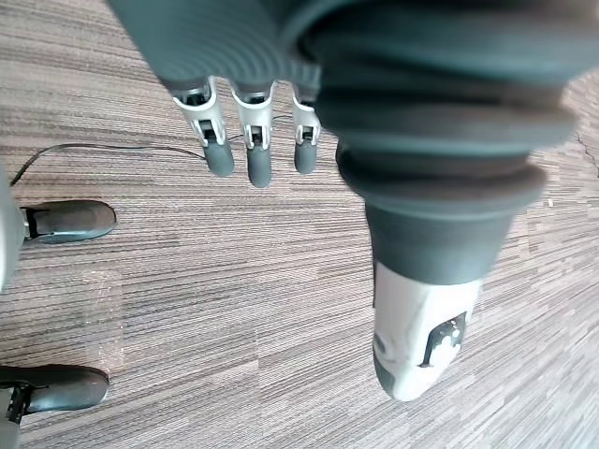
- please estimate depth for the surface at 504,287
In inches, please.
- 48.0 in
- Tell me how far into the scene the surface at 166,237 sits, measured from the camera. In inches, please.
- 22.0 in
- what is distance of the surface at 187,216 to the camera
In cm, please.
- 57.8 cm
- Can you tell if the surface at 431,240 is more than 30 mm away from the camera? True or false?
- True
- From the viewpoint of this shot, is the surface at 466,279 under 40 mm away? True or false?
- False
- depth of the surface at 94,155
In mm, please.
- 504 mm
